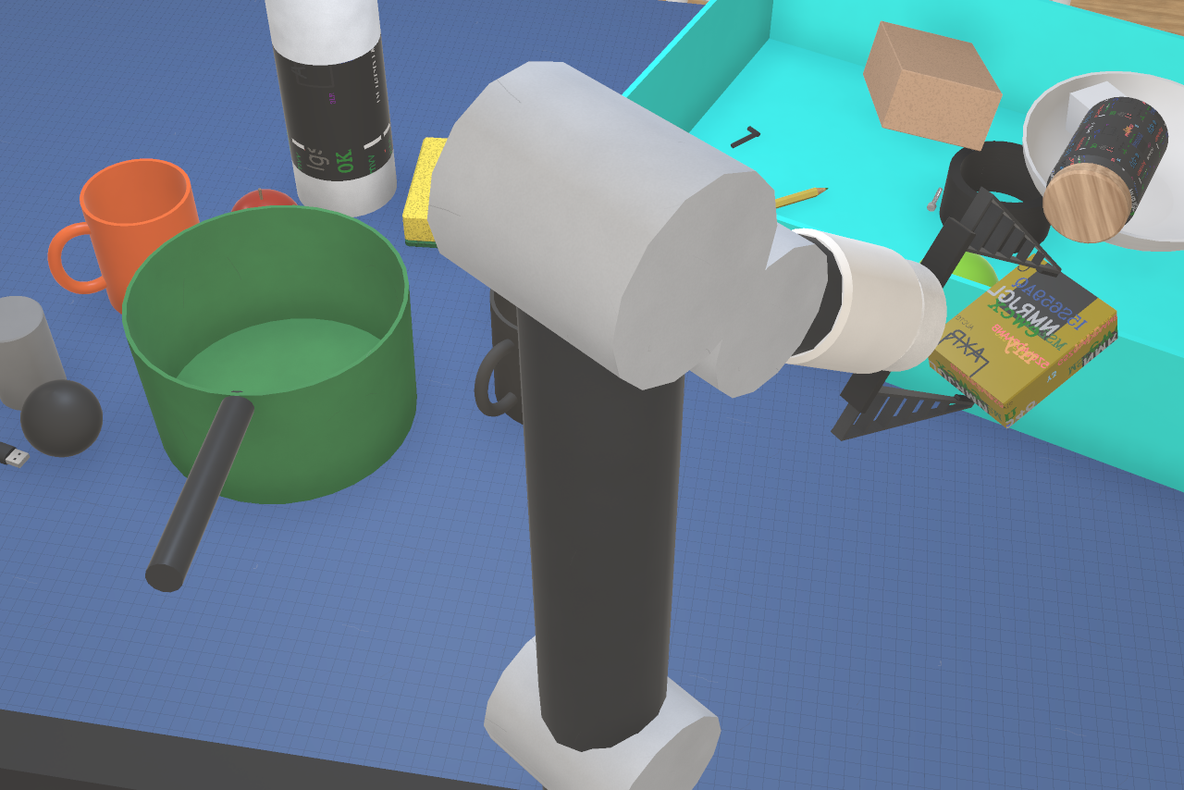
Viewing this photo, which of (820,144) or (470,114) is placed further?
(820,144)

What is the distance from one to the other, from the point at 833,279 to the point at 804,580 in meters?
0.346

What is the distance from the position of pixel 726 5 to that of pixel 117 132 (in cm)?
57.2

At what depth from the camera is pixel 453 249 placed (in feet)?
1.670

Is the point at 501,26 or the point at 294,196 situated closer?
the point at 294,196

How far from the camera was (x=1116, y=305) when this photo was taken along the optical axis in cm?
121.5

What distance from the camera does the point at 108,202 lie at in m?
1.191

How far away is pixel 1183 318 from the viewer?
120.5 centimetres

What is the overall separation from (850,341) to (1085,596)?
1.234 ft

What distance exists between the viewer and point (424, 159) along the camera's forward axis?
1293 mm

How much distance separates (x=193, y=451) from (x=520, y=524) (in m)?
0.235

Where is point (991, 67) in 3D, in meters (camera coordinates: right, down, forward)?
(0.372, -0.306, 1.385)

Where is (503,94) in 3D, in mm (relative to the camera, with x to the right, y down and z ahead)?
(-29, -99, 491)

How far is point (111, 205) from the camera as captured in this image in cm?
119.5

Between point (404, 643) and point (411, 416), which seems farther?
point (411, 416)

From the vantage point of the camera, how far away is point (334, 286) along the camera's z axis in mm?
1165

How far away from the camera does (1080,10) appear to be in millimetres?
1309
